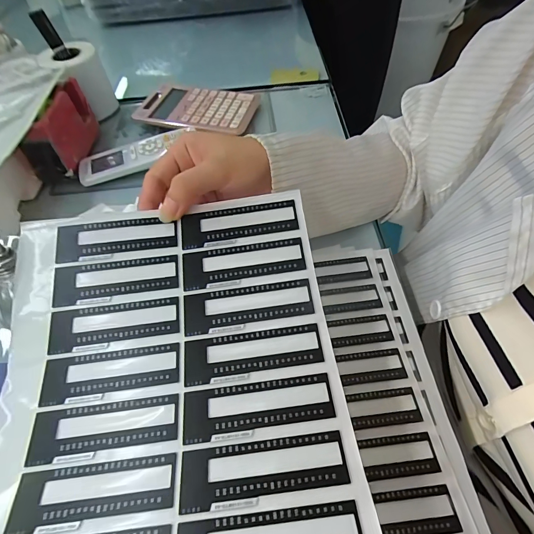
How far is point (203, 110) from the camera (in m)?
0.543
